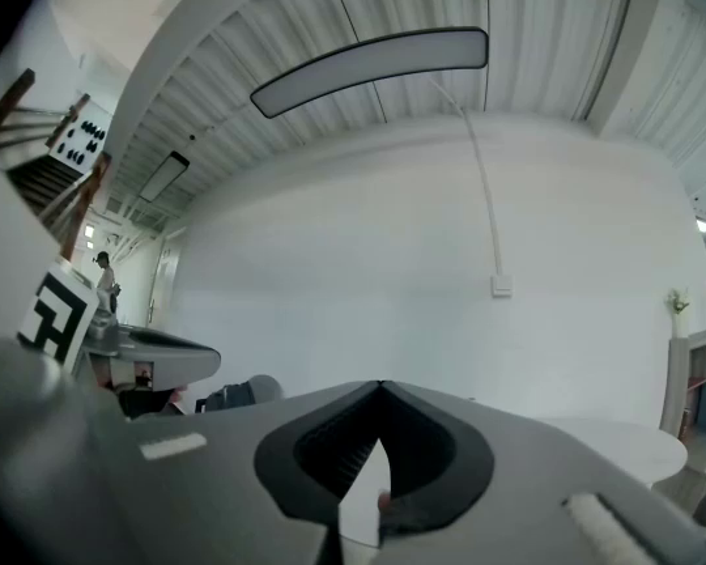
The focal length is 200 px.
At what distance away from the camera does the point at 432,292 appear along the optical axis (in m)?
0.791

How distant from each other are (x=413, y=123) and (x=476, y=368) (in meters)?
1.481

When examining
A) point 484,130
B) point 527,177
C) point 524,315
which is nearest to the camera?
point 524,315

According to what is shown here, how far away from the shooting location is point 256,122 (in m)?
1.228

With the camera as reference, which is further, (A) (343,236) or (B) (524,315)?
(A) (343,236)

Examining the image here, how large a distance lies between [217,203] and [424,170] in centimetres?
195.7

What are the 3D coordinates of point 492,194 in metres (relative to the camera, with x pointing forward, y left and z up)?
(0.771, -0.666, 0.441)

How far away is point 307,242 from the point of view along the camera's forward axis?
44.50 inches

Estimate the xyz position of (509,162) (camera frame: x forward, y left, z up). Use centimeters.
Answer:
(76.3, -81.4, 65.8)

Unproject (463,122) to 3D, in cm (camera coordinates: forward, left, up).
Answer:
(93.0, -66.5, 103.8)

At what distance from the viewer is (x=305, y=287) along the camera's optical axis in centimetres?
106.1

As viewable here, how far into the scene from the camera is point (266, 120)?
1224 mm

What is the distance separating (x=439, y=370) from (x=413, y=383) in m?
0.121

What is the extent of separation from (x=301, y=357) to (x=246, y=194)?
1.446 metres

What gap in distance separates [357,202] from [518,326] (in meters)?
1.000

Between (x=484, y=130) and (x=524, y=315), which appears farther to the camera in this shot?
(x=484, y=130)

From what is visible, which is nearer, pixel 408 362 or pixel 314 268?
pixel 408 362

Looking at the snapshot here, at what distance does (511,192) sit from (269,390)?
1.619 meters

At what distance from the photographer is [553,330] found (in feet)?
1.778

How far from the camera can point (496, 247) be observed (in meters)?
0.717

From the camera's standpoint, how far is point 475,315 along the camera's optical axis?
2.285 feet

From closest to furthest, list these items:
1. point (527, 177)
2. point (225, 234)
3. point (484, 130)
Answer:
point (527, 177), point (484, 130), point (225, 234)

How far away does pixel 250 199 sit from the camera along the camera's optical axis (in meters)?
1.519
